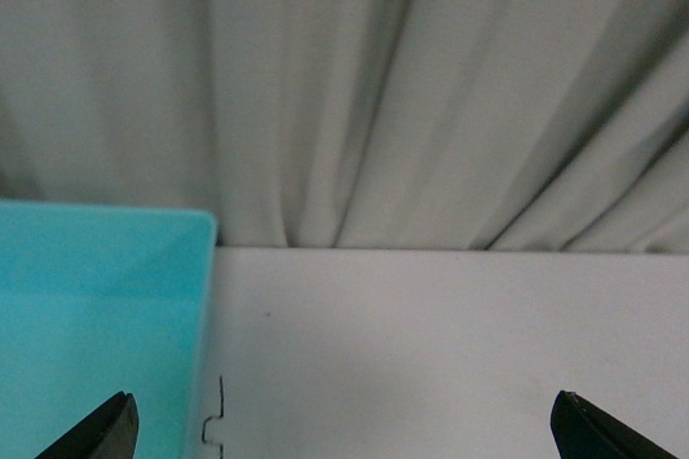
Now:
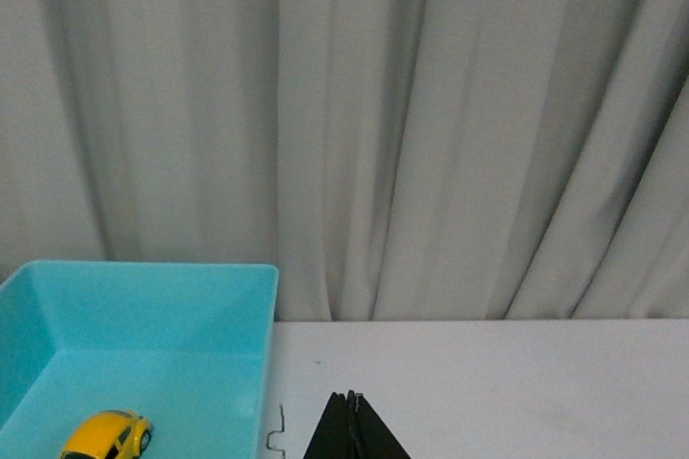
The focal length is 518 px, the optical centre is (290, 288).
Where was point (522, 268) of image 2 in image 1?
[524, 200]
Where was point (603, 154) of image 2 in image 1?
[672, 80]
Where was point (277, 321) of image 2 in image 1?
[220, 246]
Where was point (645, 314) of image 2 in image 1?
[646, 249]
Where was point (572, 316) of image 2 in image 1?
[565, 248]
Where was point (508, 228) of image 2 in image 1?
[519, 163]
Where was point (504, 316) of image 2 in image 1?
[490, 246]
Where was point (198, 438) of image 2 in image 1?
hidden
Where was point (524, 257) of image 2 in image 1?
[528, 190]
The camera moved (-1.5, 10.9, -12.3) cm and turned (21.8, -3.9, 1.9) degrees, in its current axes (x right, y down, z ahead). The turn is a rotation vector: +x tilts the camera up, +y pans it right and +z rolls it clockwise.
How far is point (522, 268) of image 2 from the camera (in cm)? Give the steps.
Match in image 1: (524, 200)
Lens distortion: small
Without the rotation = (524, 200) rotated by (-21.8, 3.9, -1.9) degrees = (570, 391)
Shift in y = 391 - 268 = 123 px
Pixels from centre = 391 - 288 = 103 px
Depth = (focal length * move down - pixels from centre * move ahead) / shift = (518 * 10.9 - 103 * (-12.3)) / 123 = (5646.2 - (-1266.9)) / 123 = 6913.1 / 123 = 56.2 cm
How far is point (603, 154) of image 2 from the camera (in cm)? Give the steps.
Match in image 1: (672, 80)
Lens distortion: small
Without the rotation = (672, 80) rotated by (-21.8, 3.9, -1.9) degrees = (692, 270)
Shift in y = 270 - 154 = 116 px
Pixels from centre = 270 - 288 = -18 px
Depth = (focal length * move down - pixels from centre * move ahead) / shift = (518 * 10.9 - (-18) * (-12.3)) / 116 = (5646.2 - 221.4) / 116 = 5424.8 / 116 = 46.8 cm
